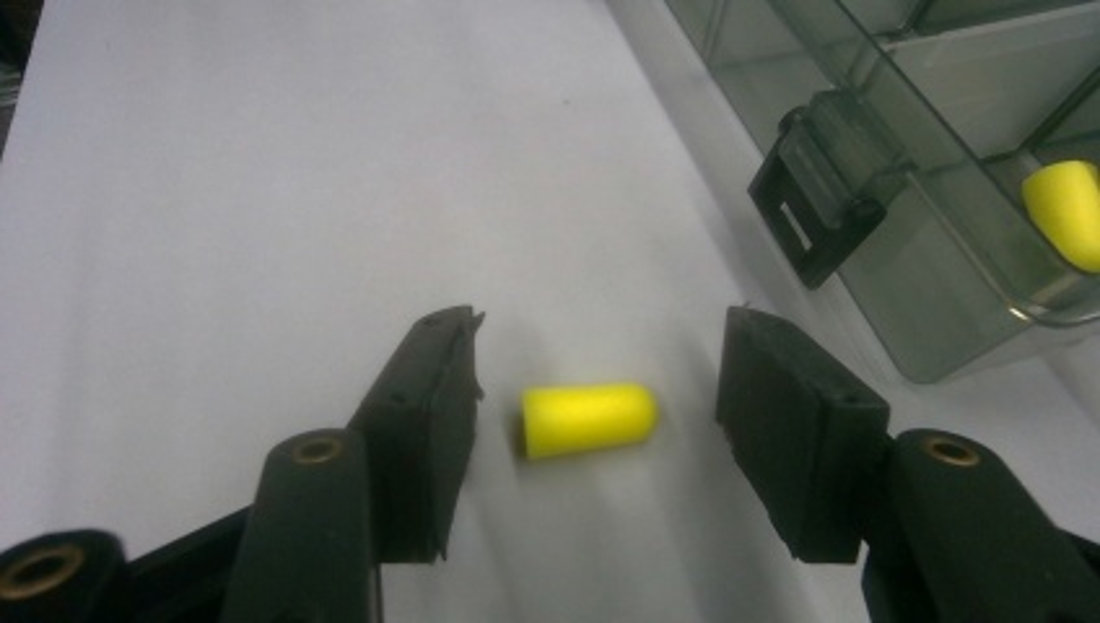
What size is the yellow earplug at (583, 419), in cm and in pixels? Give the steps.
Actual size ≈ 2.3 cm
Edges: (524, 424), (653, 414)
Apparent size = √((653 − 524)² + (424 − 414)²) = 129 px
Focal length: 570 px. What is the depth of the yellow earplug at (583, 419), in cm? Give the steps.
Depth = focal length × actual size / apparent size = 570 × 2.3 / 129 = 10.2 cm
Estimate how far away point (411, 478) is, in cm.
6.6
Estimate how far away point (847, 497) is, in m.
0.067
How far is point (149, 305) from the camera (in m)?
0.124
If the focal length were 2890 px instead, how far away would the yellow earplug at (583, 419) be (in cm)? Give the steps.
Depth = focal length × actual size / apparent size = 2890 × 2.3 / 129 = 51.5 cm
